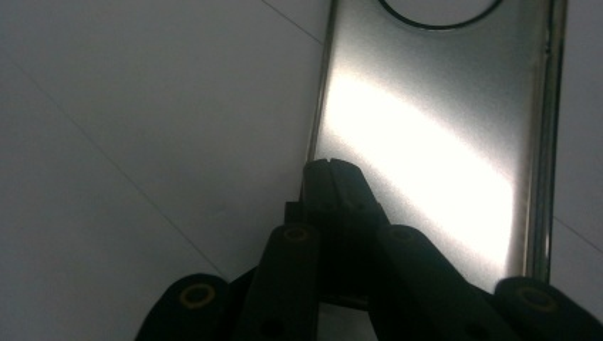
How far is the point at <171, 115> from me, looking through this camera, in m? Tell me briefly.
The depth is 0.128 m.

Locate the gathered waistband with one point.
I can't tell, because I don't see any gathered waistband.

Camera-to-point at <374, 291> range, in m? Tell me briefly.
The depth is 0.073 m.

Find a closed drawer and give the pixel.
I can't spot any closed drawer.

